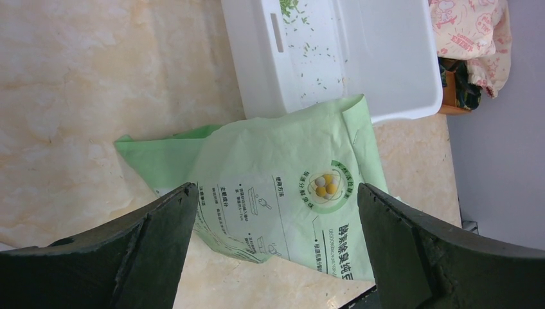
Q1. Estimate how far from the lens the bag at 289,187 is. I need it in cm. Reply in plain English.
A1. 22 cm or so.

Q2. how far sideways is the bag at 289,187 from the tool tip
I need it in cm. Reply in plain English.
A2. Something like 1 cm right.

